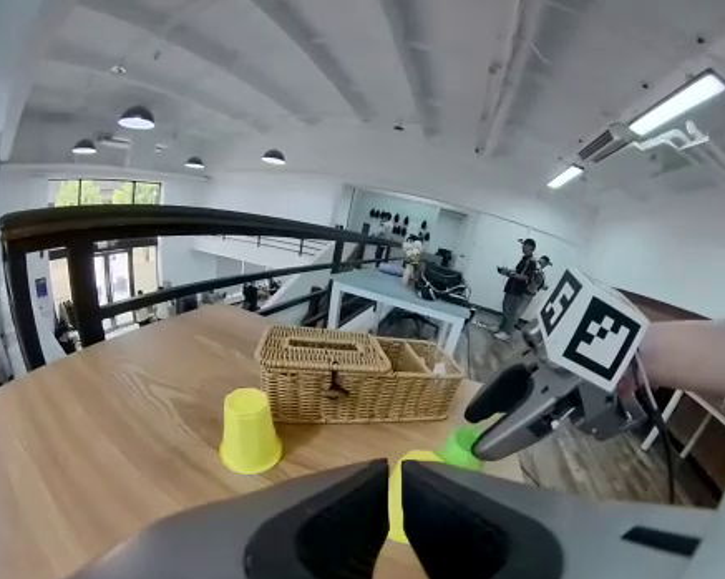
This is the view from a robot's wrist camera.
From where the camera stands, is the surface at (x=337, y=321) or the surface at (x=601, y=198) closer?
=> the surface at (x=337, y=321)
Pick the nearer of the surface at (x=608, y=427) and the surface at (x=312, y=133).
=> the surface at (x=608, y=427)
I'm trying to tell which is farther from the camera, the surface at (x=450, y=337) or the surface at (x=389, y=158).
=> the surface at (x=389, y=158)
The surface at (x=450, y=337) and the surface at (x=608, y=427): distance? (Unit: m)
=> approximately 1.18 meters
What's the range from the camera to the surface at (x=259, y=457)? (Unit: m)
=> approximately 0.23 meters
